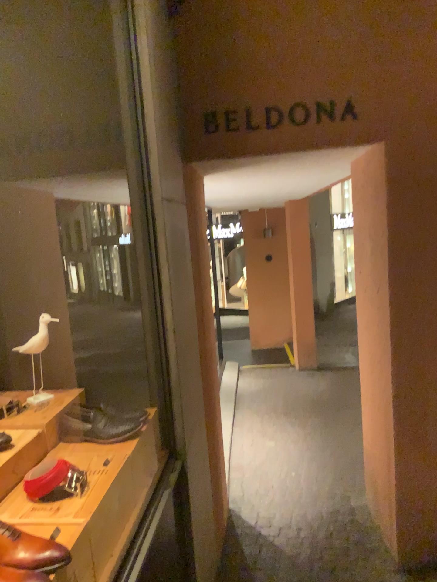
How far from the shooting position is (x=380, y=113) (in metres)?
2.19

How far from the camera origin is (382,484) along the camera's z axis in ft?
8.79

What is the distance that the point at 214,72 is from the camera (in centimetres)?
221

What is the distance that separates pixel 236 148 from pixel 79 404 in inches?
52.3

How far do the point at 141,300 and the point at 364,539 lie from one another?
1966 mm

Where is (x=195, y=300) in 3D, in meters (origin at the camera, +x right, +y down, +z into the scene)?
(-0.10, 0.07, 2.31)

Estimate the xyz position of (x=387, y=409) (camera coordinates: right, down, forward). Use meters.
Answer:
(0.85, 0.62, 2.42)

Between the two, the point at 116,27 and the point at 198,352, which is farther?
the point at 198,352

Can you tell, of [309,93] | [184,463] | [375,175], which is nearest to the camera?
[184,463]

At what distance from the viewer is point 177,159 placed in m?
2.17

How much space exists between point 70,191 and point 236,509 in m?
2.31

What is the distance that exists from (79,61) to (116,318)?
3.09 ft

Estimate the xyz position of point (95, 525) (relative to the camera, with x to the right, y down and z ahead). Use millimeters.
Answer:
(-315, 622, 1251)

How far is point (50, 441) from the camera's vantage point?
1.55 m

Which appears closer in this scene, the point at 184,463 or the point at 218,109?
the point at 184,463

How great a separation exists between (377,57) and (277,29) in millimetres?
464

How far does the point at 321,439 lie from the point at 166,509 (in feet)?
9.25

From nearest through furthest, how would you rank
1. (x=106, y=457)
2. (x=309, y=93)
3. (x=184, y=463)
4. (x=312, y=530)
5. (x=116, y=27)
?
(x=106, y=457) < (x=116, y=27) < (x=184, y=463) < (x=309, y=93) < (x=312, y=530)

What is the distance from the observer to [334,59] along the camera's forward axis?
218cm

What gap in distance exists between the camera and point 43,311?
188 centimetres

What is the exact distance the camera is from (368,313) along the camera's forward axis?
2.76 m

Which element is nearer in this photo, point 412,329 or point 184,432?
point 184,432

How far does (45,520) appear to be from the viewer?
1.16 m
